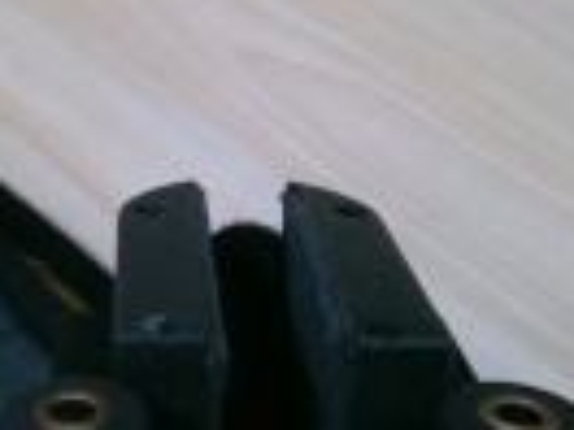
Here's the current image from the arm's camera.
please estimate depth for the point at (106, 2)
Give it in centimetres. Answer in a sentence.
The point at (106, 2) is at a depth of 23.2 centimetres.
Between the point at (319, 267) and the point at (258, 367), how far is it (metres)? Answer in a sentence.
The point at (319, 267) lies at a distance from the point at (258, 367) of about 0.015 metres.
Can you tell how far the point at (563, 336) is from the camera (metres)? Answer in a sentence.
The depth of the point at (563, 336) is 0.189 metres.
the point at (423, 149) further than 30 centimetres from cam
No
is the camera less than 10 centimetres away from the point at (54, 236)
No
